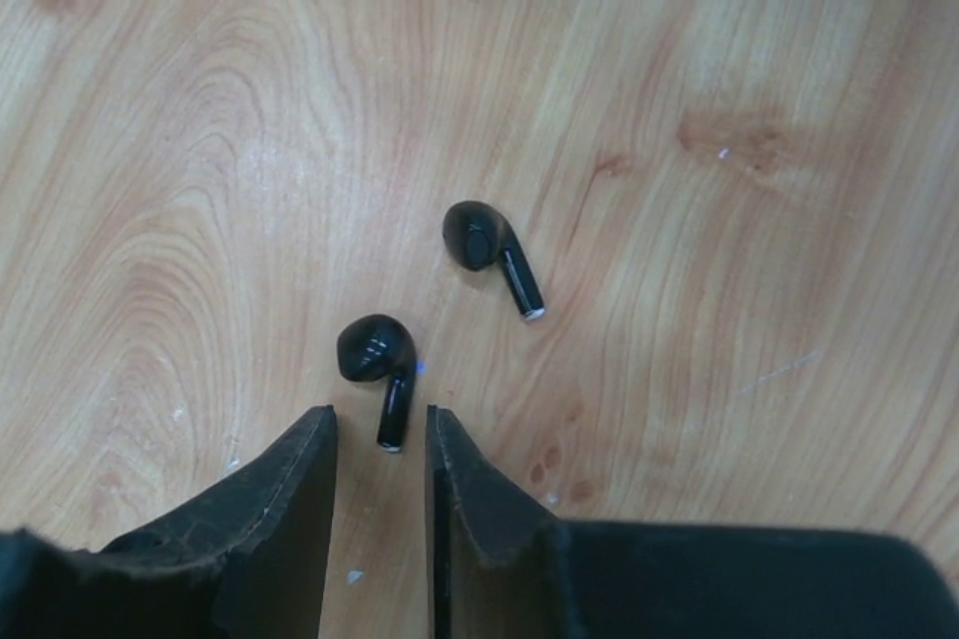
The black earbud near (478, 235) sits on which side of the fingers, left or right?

Right.

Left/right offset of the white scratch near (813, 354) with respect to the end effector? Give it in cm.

Right by 10.6cm.

